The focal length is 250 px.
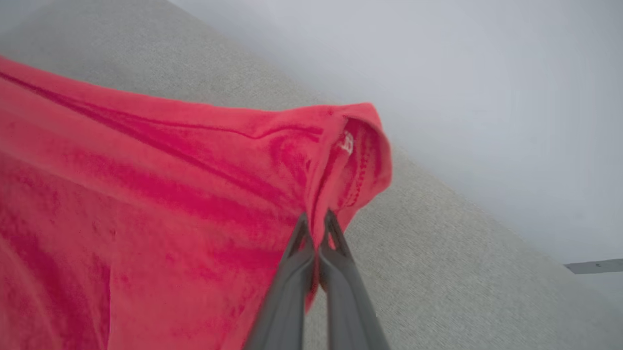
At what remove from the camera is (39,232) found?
22.4 cm

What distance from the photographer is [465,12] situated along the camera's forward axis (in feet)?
0.89

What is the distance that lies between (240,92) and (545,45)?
0.35m

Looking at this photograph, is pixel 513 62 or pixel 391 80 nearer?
pixel 513 62

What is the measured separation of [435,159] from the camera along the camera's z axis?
0.47 meters

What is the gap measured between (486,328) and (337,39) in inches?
16.32

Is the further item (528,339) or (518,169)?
(518,169)

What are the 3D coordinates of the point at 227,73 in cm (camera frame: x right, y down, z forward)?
(-11.5, -14.1, 34.4)

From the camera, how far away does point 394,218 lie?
277 millimetres

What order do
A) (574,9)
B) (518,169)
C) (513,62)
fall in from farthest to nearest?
(518,169) > (513,62) > (574,9)

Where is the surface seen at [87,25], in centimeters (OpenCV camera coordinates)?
(-35.1, -23.5, 37.2)

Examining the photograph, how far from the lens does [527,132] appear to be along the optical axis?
33.9cm

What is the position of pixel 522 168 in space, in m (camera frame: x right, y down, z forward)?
(0.333, -0.011, 0.388)

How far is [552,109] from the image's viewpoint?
11.73 inches

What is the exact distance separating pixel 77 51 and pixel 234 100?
10.00 inches

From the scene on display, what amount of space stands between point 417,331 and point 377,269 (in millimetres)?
64

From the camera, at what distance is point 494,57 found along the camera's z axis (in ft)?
0.95

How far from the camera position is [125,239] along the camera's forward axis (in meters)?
0.23

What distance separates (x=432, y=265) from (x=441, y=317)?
0.05 metres

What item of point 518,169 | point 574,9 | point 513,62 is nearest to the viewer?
point 574,9

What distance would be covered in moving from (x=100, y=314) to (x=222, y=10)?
1.656 feet

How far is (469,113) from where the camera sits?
365 mm

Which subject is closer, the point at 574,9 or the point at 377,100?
the point at 574,9
